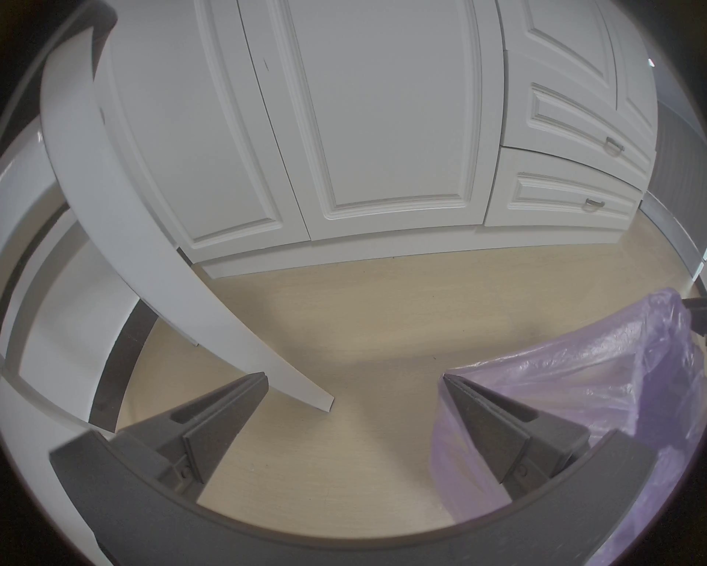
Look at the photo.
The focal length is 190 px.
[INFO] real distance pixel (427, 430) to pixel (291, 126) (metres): 0.516
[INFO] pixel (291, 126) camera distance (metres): 0.251
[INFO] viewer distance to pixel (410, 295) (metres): 0.391
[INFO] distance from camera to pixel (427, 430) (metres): 0.221
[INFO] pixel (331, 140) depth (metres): 0.273
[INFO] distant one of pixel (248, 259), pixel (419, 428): pixel (248, 259)
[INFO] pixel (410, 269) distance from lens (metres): 0.442
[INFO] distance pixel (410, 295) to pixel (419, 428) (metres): 0.250
